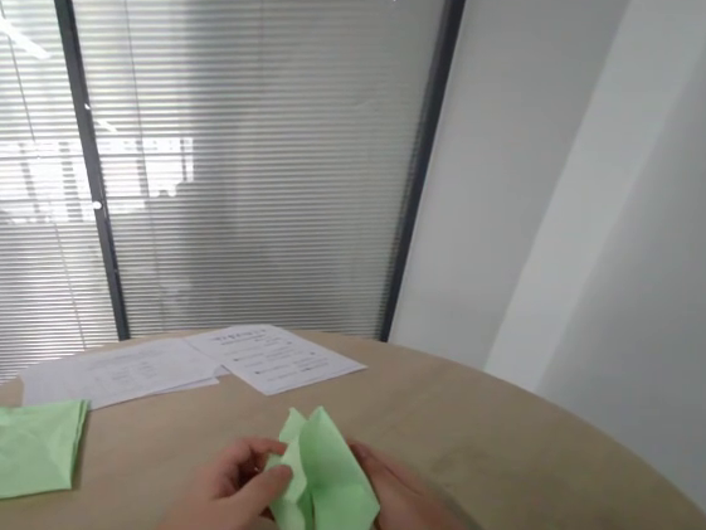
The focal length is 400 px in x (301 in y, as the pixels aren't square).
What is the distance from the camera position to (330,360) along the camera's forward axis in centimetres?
72.2

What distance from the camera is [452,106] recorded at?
1.614 m

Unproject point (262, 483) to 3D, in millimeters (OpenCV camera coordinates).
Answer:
(-54, 198, 244)

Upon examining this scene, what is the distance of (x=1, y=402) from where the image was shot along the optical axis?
1.414ft

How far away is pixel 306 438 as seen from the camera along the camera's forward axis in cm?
26.0

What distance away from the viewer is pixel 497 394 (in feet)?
2.120

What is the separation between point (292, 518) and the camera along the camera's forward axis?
24.5cm

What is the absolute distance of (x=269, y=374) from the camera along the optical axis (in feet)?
2.059

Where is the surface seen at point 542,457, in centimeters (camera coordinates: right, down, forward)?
(20.8, 28.8, 49.8)

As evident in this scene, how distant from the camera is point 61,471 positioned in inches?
12.17

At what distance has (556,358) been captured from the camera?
1.339 meters

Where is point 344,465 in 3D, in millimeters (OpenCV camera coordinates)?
(0, 178, 258)
